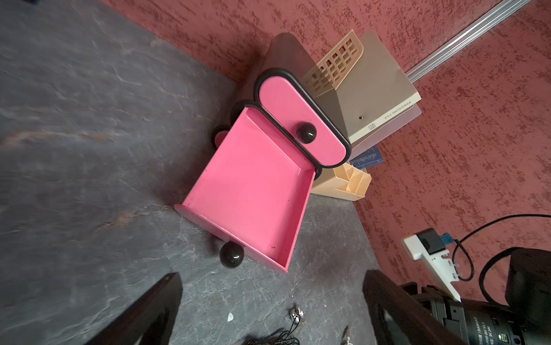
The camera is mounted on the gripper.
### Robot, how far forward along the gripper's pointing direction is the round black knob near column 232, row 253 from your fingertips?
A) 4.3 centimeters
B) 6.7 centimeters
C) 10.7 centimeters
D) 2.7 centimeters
C)

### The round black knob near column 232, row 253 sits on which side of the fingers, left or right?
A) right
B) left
B)

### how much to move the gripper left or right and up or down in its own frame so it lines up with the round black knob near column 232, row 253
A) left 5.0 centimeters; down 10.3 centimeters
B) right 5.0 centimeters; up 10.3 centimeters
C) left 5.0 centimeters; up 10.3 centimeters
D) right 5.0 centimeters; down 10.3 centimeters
A)

